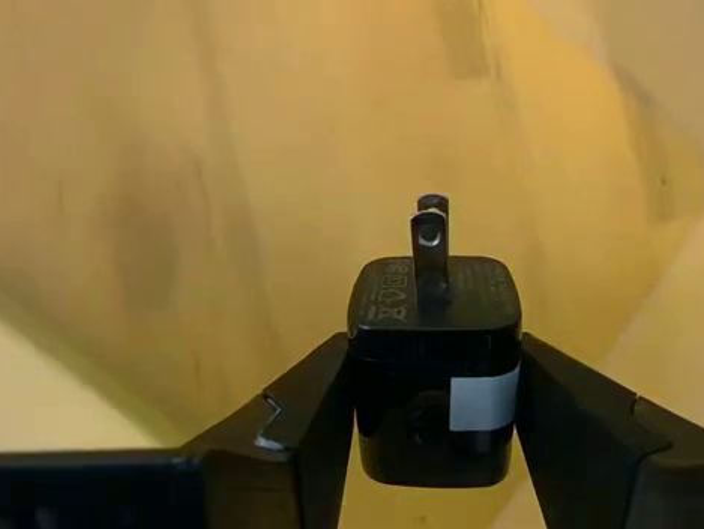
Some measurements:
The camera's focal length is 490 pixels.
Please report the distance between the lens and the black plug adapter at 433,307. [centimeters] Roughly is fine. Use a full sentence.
The camera is separated from the black plug adapter at 433,307 by 9cm.
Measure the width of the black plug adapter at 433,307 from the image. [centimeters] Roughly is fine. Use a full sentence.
Width-wise, the black plug adapter at 433,307 comes in at 3cm.
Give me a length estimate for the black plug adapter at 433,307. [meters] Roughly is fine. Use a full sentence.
The length of the black plug adapter at 433,307 is about 0.06m.
